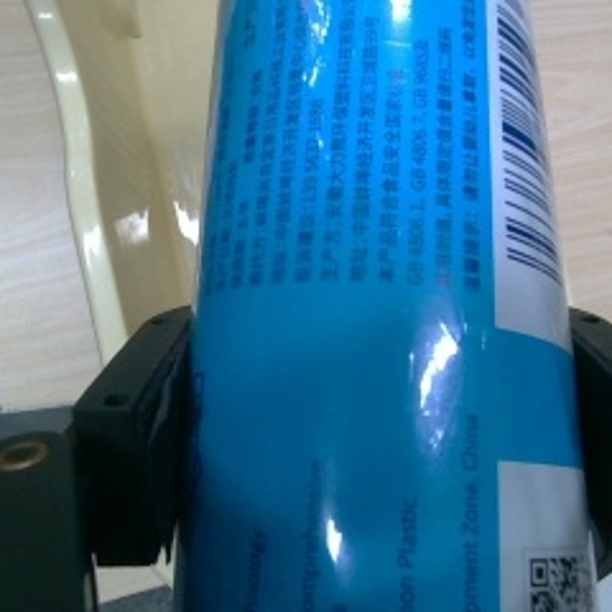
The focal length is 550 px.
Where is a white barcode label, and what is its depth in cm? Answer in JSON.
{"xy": [531, 302], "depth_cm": 7.4}
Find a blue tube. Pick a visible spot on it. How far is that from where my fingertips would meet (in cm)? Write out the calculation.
Where the fingertips would meet: at (366, 337), depth ≈ 11.2 cm
Blue tube: at (388, 493), depth ≈ 6.3 cm
Ahead = object depth - fingertip depth = 6.3 - 11.2 = -4.9 cm
Right of the fingertips ≈ -0.2 cm
Down from the fingertips ≈ 1.5 cm
Total distance = √(ahead² + right² + down²) = √((-4.9)² + (-0.2)² + 1.5²) = 5.1 cm
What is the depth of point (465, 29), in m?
0.080
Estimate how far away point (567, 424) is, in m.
0.074
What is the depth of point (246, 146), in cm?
8.0
